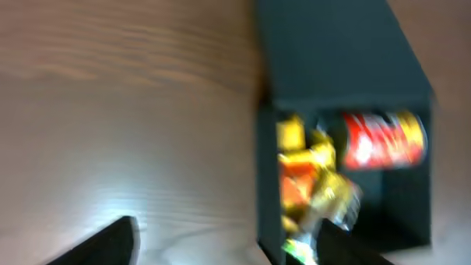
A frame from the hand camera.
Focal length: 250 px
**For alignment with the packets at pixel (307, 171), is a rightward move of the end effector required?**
Yes

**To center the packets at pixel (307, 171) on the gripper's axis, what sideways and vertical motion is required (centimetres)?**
It's 10.3 cm to the right and 9.7 cm down in the gripper's frame.

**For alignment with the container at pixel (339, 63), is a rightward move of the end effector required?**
Yes

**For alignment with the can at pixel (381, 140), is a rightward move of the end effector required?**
Yes

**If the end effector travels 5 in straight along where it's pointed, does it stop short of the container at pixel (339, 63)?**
Yes

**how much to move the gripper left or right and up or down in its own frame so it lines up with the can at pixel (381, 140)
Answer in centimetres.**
The in-plane displacement from the gripper axis to the can at pixel (381, 140) amounts to 18.6 cm to the right and 5.8 cm down.

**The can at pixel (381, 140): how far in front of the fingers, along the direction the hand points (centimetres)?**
I'd say 19.5 cm.

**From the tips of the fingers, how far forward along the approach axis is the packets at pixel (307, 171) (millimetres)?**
Approximately 188 mm.

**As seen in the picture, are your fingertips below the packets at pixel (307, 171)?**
Yes.

